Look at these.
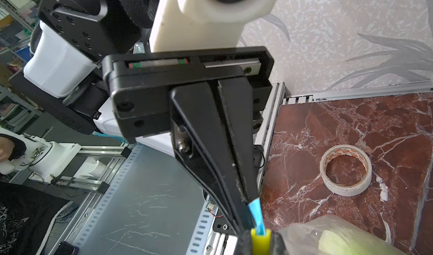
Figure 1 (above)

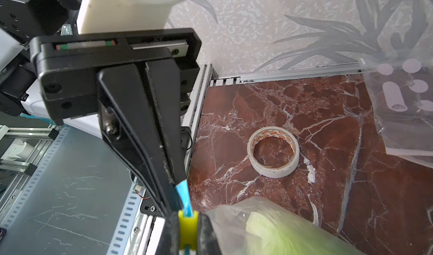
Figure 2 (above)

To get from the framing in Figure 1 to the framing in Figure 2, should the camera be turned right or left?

right

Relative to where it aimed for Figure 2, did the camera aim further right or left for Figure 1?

left

